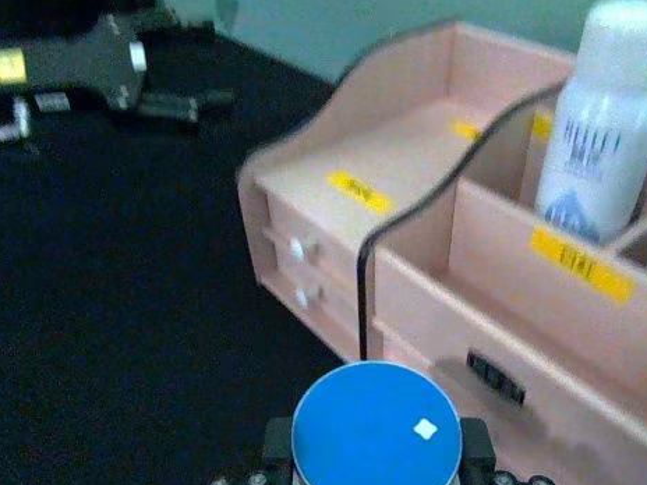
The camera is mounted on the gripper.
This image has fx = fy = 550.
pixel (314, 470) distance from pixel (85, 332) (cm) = 26.5
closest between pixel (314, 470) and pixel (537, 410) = pixel (314, 470)
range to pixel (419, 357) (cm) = 27.1
